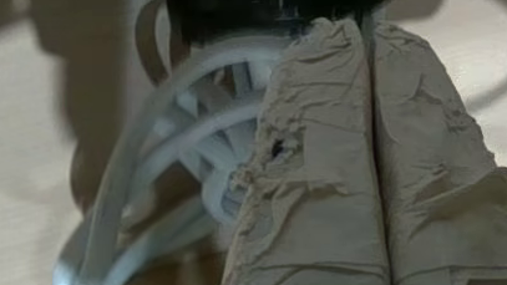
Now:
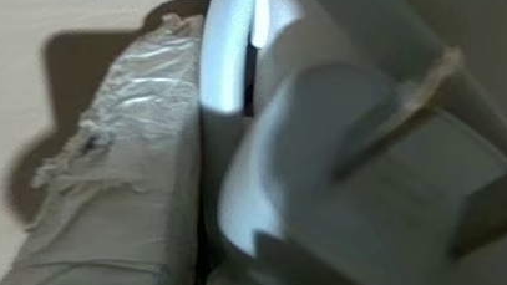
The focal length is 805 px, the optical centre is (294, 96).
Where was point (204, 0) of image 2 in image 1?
out of view
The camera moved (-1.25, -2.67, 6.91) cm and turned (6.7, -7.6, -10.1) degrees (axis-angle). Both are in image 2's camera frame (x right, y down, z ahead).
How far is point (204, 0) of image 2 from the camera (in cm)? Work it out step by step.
Same point in image 1: out of view, so can't triangulate
Depth ~ 12.8 cm
